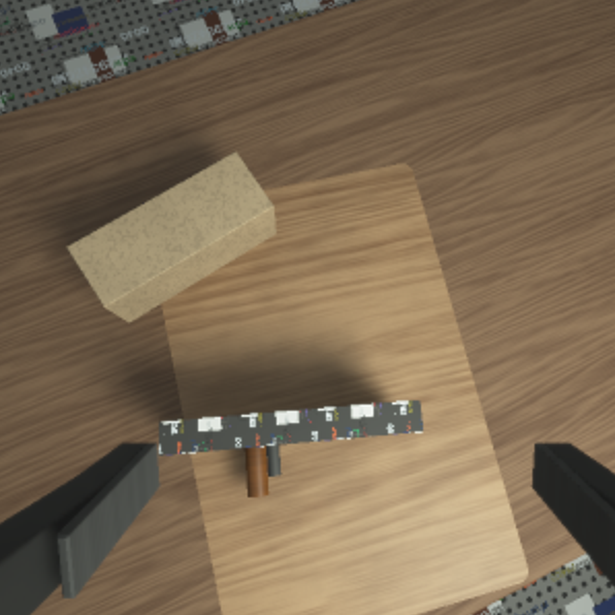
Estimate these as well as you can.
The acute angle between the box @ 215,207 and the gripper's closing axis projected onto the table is 34°.
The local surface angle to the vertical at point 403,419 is 90°.
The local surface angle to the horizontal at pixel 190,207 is 0°.
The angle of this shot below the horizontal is 77°.
